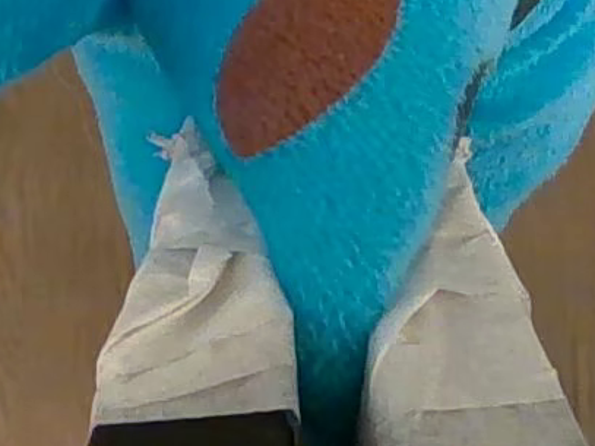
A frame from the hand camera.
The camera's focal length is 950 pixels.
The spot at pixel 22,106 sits 0.723 meters from the camera.
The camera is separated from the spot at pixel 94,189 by 0.713 meters.
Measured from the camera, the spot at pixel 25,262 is 0.693 meters away.
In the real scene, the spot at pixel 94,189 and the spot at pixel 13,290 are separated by 0.095 meters, point to point.
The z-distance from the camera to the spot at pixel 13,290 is 0.686 meters.
